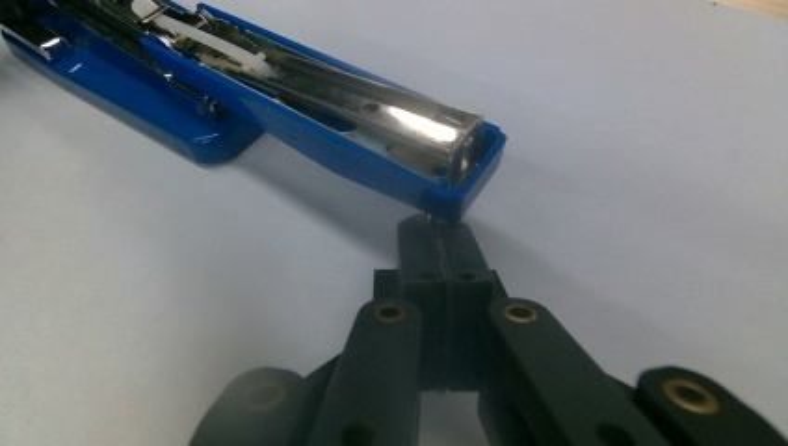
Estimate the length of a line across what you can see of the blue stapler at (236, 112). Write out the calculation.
Physical size ≈ 4.5 cm
Opposite edges: (217, 163), (269, 31)
Apparent size = √((269 - 217)² + (163 - 31)²) = 142 px
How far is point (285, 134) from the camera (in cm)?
11.4
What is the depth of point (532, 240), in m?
0.12
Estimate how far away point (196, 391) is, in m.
0.10
